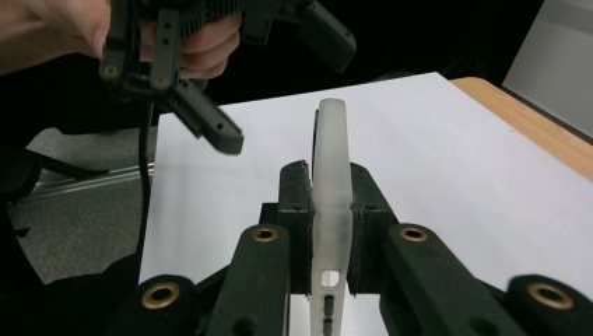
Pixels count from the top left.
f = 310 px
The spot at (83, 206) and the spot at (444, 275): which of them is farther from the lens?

the spot at (83, 206)

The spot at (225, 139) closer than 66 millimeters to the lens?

no

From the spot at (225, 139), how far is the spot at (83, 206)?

1423 millimeters

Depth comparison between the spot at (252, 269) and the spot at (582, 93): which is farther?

the spot at (582, 93)

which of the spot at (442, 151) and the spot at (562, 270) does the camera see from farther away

the spot at (442, 151)

